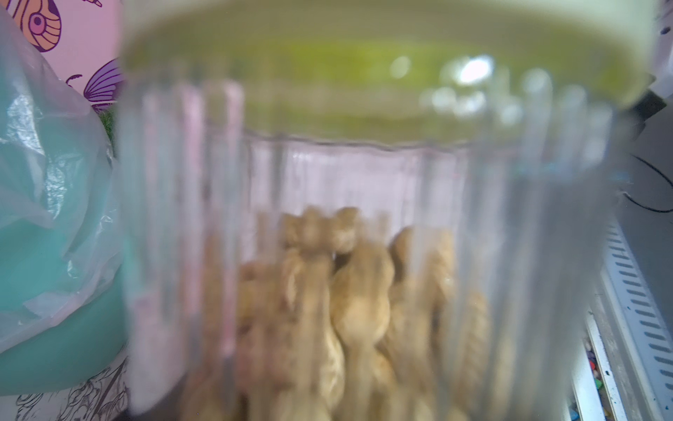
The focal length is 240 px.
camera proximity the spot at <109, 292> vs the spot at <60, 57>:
The spot at <109, 292>.
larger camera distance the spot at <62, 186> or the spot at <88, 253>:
The spot at <88, 253>.
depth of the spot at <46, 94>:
146 mm.
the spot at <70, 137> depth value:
156 mm.
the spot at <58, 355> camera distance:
194 mm.
